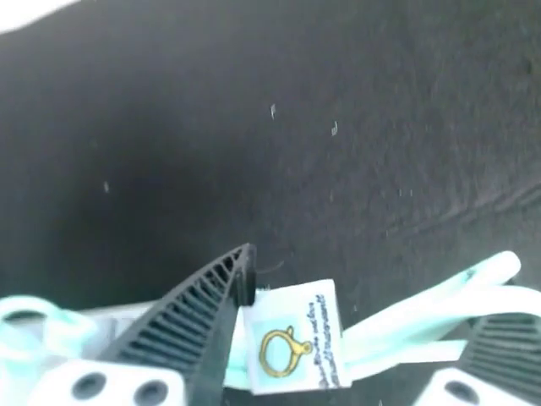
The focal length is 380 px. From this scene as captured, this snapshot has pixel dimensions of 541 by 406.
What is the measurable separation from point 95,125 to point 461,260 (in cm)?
35.2

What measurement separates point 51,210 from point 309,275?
0.848 ft

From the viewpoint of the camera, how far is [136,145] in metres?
0.36

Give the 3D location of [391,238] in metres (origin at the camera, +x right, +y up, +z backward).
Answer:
(0.090, -0.028, -0.306)

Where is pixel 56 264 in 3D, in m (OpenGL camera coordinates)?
(-0.211, -0.058, -0.363)

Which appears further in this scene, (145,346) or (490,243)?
(490,243)

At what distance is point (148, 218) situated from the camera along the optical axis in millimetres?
351

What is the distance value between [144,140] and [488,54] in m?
0.31

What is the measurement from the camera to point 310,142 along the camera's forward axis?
1.085ft

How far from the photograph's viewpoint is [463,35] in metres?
0.32

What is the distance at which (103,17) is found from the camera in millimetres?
395

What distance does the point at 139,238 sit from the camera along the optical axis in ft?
1.15

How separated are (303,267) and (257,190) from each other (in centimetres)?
7.8

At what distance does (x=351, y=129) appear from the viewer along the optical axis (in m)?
0.33

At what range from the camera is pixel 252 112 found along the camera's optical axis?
1.135 feet

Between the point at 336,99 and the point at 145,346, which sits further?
the point at 336,99

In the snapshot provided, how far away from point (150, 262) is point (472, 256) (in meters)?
0.27

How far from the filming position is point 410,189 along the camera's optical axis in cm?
30.9

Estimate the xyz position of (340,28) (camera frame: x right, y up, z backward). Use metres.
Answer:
(0.055, 0.156, -0.342)

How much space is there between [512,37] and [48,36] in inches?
17.63
